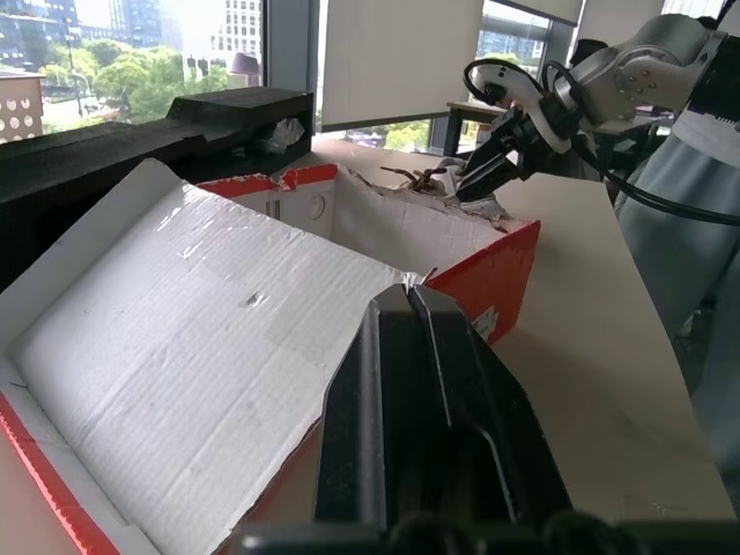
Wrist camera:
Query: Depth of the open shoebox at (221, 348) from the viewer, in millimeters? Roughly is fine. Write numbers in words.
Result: One hundred eighty-six millimetres
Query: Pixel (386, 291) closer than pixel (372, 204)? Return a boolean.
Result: True
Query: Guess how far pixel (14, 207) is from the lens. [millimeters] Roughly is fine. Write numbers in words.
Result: Two hundred fifty-eight millimetres
